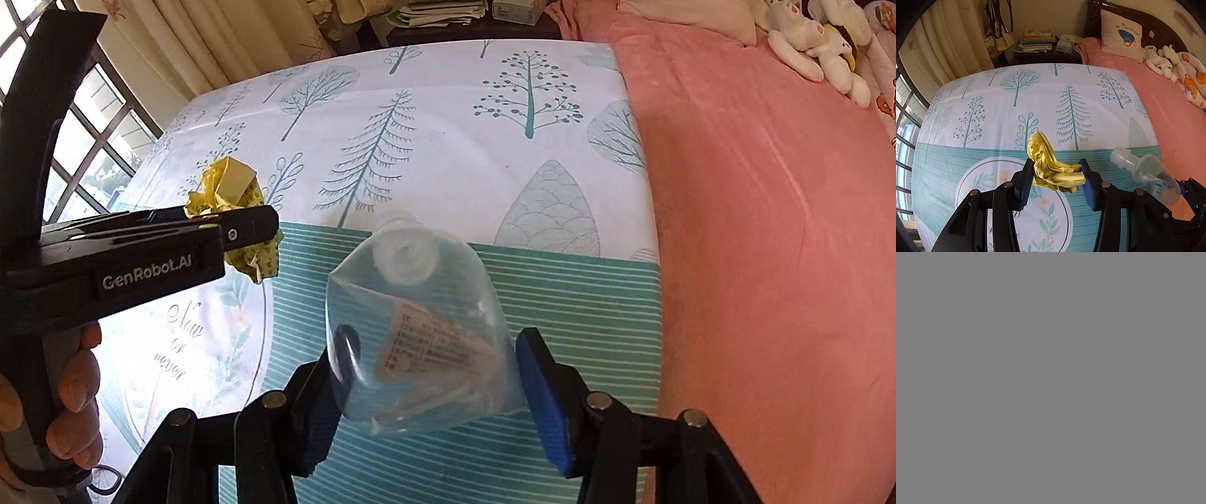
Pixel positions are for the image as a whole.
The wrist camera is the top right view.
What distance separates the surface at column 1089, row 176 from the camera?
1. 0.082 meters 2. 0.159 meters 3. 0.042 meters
1
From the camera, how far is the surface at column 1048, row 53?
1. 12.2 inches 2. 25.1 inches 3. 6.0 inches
2
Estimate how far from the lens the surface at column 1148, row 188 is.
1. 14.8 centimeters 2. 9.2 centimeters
1
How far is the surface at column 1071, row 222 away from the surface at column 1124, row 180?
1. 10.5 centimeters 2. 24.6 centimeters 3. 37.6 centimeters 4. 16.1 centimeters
1
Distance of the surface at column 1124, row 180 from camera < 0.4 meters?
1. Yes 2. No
1
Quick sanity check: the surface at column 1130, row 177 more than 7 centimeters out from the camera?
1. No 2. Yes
2
